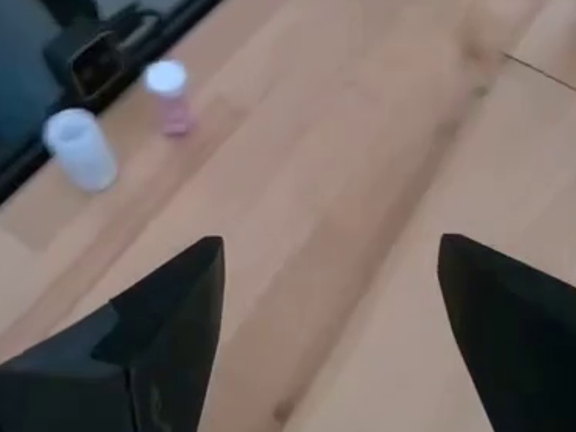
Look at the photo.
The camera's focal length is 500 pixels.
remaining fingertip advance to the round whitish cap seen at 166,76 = 25 cm
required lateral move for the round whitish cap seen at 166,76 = left
